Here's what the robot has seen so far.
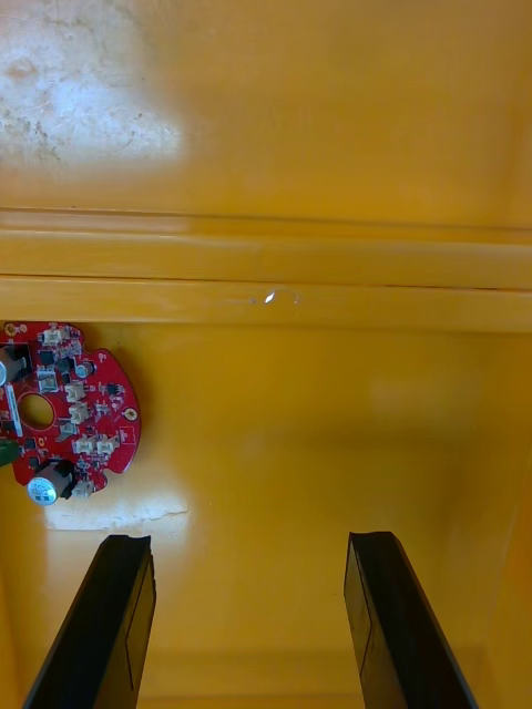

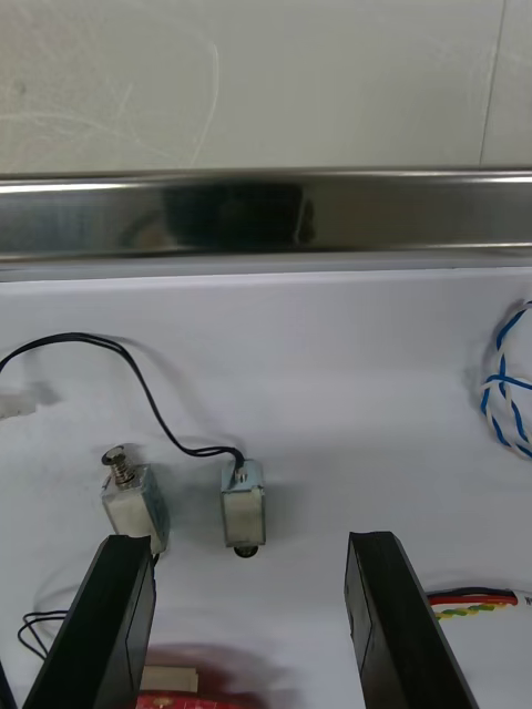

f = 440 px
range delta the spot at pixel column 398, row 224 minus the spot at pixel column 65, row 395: -4.0 cm
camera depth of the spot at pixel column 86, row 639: 7.3 cm
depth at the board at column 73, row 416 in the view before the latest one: 20.7 cm
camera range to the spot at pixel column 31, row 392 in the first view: 21.5 cm
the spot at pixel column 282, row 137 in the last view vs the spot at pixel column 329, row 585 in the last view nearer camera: the spot at pixel column 282, row 137 in the last view
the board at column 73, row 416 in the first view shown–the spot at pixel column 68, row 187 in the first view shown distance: 10.6 cm
